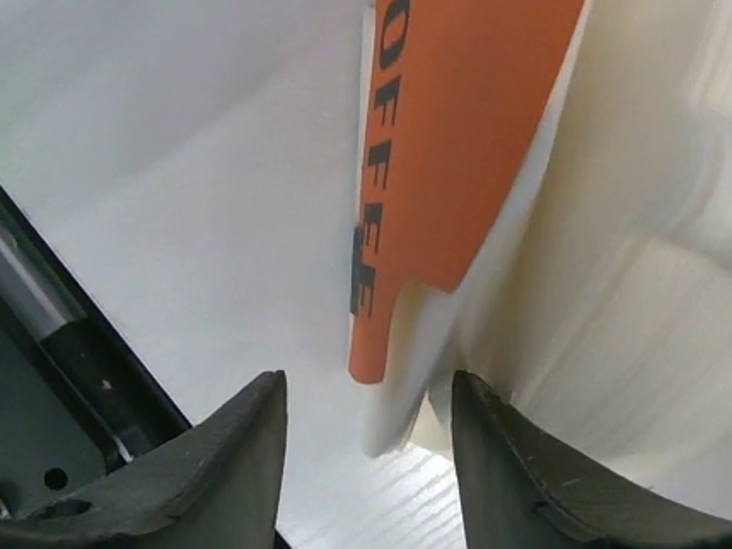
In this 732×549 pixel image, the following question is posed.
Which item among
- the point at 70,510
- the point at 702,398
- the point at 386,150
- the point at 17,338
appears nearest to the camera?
the point at 70,510

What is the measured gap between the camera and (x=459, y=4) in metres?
0.12

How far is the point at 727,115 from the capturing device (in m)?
0.09

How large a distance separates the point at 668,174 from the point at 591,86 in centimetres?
1.8

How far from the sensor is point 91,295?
0.620 feet

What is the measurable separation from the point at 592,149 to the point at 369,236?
7.4cm

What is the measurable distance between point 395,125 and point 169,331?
9.0cm

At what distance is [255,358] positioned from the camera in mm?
194

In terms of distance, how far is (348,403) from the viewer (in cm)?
19.6

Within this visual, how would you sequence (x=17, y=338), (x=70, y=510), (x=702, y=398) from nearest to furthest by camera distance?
(x=70, y=510), (x=702, y=398), (x=17, y=338)

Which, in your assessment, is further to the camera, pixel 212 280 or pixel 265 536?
pixel 212 280

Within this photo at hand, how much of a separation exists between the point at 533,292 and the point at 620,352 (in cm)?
1.8

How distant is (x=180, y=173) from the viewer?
7.49 inches

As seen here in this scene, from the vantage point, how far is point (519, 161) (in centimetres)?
10.3

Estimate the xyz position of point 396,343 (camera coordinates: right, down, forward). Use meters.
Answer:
(0.007, 0.016, 0.155)

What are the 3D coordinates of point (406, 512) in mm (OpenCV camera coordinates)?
(12, 72, 199)

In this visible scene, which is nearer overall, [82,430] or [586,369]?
[586,369]

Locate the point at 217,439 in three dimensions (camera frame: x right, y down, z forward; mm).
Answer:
(-23, 25, 101)

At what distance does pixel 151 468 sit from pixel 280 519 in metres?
0.12

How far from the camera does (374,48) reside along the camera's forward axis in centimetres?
18.9

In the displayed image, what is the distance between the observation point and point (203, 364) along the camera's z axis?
0.19 m

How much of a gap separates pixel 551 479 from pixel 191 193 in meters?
0.14

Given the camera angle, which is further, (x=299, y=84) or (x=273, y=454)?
(x=299, y=84)
